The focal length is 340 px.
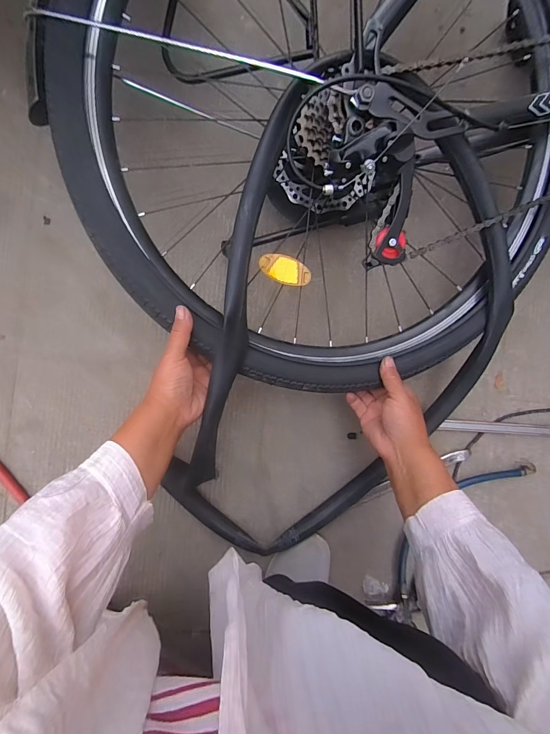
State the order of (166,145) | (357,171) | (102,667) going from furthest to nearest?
(166,145), (357,171), (102,667)

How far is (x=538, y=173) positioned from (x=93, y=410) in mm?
730

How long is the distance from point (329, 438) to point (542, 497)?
37.9cm

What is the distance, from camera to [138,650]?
0.841 ft

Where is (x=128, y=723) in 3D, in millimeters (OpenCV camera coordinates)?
(-84, 205, 197)

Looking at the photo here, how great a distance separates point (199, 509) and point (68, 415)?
26.4 cm

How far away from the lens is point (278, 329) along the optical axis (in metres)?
0.572

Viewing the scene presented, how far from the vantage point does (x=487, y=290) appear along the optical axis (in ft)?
1.520

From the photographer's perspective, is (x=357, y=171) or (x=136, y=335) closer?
(x=357, y=171)

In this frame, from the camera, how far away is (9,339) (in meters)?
0.557

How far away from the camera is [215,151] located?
58.6 cm

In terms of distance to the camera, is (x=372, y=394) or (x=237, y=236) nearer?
(x=237, y=236)

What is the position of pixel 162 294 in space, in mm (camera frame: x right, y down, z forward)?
(-130, -84, 395)

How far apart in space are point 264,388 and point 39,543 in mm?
364

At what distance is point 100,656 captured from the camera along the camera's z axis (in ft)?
0.713

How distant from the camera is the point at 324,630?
0.226m

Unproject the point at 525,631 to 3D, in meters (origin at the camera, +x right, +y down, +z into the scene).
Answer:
(0.192, 0.203, 0.262)

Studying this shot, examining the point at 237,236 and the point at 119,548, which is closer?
the point at 119,548

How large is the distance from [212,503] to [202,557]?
0.092m

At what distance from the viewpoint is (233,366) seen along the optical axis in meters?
0.406

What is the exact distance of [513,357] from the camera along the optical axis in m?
0.584

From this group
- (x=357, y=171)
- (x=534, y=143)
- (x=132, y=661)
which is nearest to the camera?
(x=132, y=661)

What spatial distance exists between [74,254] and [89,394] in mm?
230
